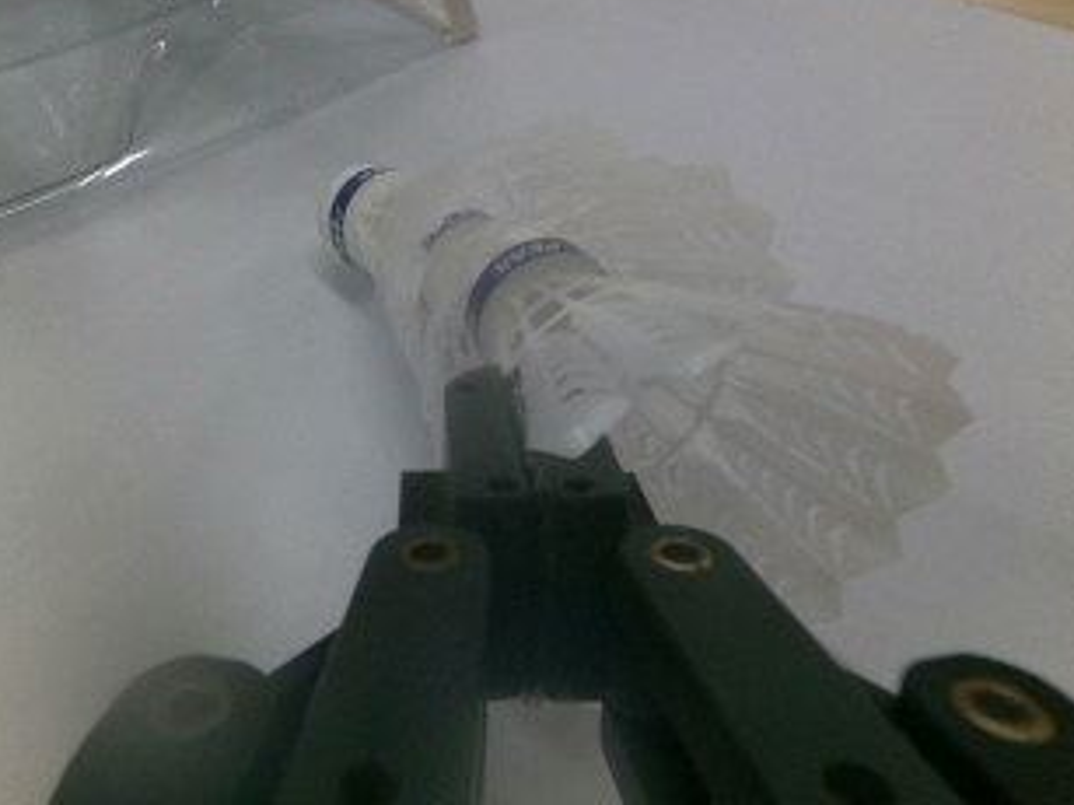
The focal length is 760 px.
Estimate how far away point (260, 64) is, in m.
0.280
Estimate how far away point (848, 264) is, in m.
0.186
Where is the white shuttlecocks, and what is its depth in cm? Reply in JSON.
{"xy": [610, 316], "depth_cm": 11.6}
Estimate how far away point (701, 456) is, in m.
0.125
